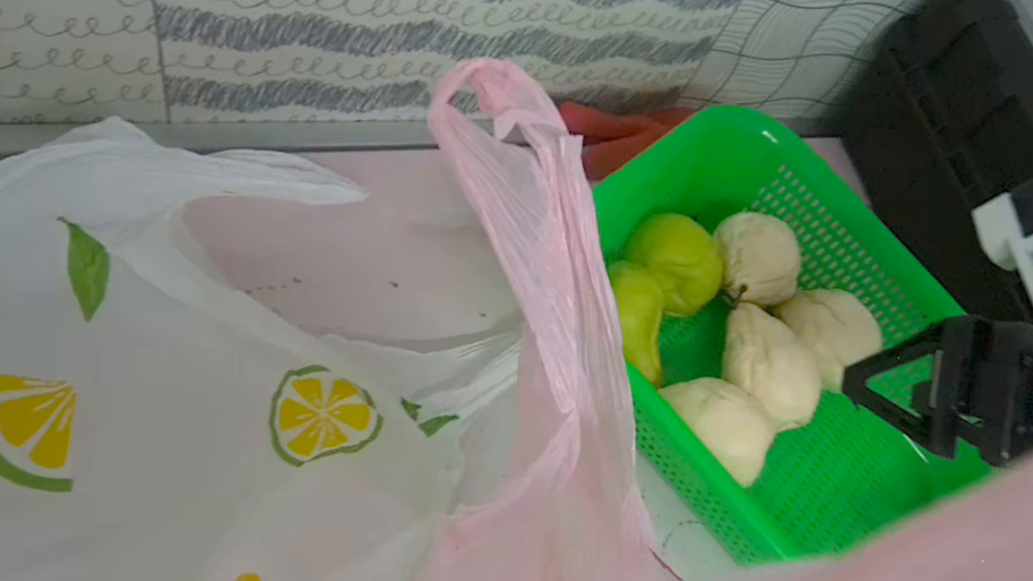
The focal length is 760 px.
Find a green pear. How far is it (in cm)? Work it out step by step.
Position in the image: (672, 245)
Opposite edges: (647, 219), (709, 301)
Span in the image = √((709 − 647)² + (301 − 219)²) = 103 px
Actual span ≈ 7.1 cm
Distance = focal length × actual span ÷ span in the image = 760 × 7.1 ÷ 103 = 52.4 cm
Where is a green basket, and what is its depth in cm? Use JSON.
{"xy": [845, 480], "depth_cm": 59.3}
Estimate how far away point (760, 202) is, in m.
0.61
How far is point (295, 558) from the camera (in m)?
0.36
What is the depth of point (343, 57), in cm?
52.2
